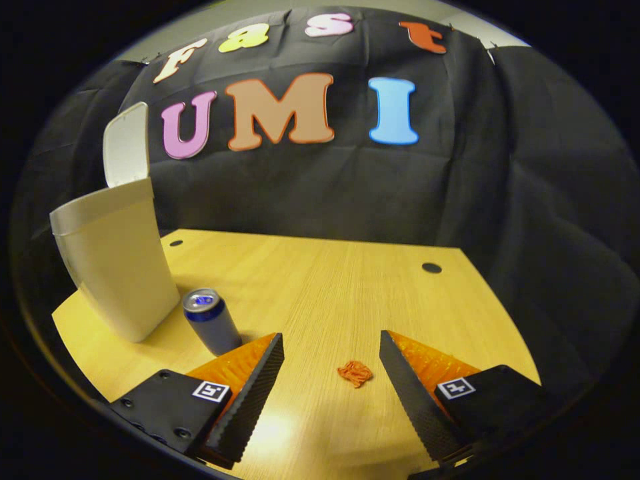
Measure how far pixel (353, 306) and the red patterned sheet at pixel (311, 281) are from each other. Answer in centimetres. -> This photo doesn't show any red patterned sheet.
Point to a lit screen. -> I don't see the lit screen anywhere in the frame.
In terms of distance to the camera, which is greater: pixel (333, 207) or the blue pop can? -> Pixel (333, 207).
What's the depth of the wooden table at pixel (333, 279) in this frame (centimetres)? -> 47.7 centimetres.
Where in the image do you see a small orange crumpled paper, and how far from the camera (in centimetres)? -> (355, 373), 23.5 centimetres
